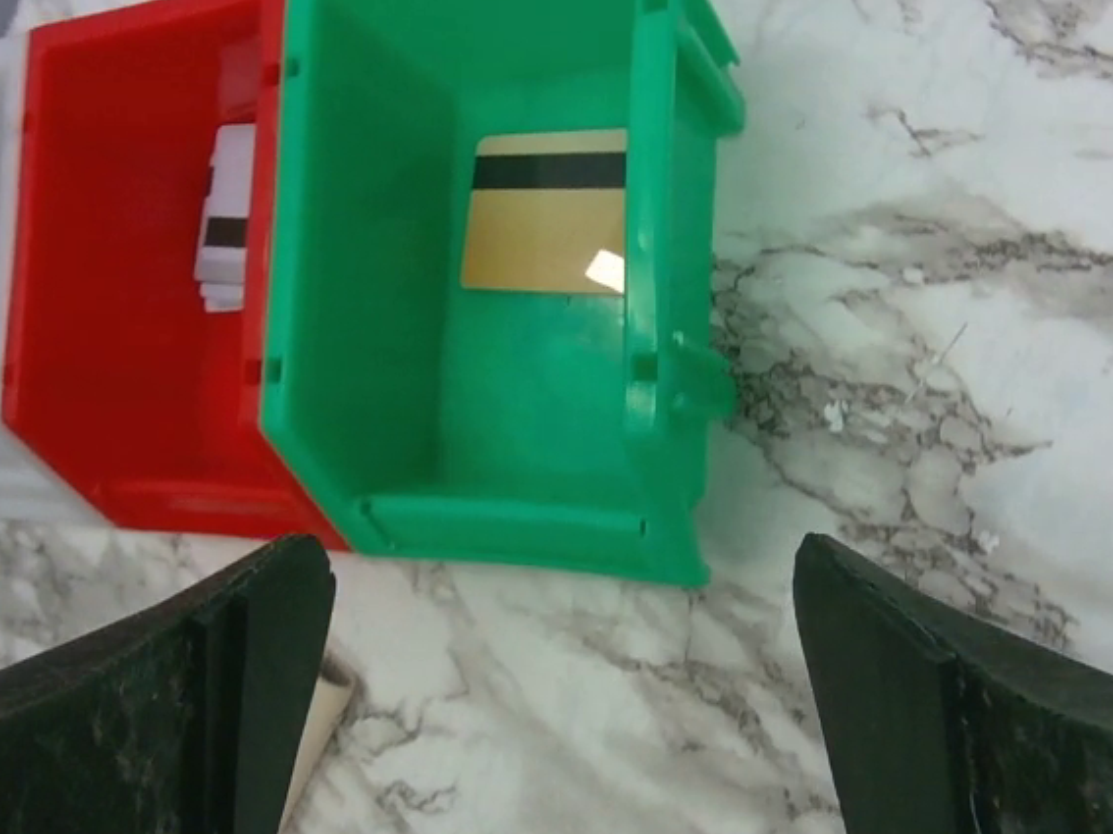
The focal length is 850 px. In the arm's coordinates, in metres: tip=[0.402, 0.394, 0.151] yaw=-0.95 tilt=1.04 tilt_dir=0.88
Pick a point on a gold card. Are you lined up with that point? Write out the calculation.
Gold card: at (544, 205)
Where the gripper would land if lowered straight down: (710, 548)
Offset right in the picture ≈ -0.062 m
Offset up in the picture ≈ 0.118 m
Picture right, in the arm's axes = (cos(yaw), sin(yaw)) = (cos(-0.95), sin(-0.95)) = (0.582, -0.813)
Picture up, in the arm's axes = (-sin(yaw), cos(yaw)) = (0.813, 0.582)
Move = offset right × picture right + offset up × picture up = -0.062 × (0.582, -0.813) + 0.118 × (0.813, 0.582) = (0.060, 0.119) m
Goal = tip + move = (0.402, 0.394) + (0.060, 0.119) = (0.462, 0.513) m
Length of the move = √(0.060² + 0.119²) = 0.133 m
Lined up (within 0.02 m)? 0.133 ≥ 0.02, so no
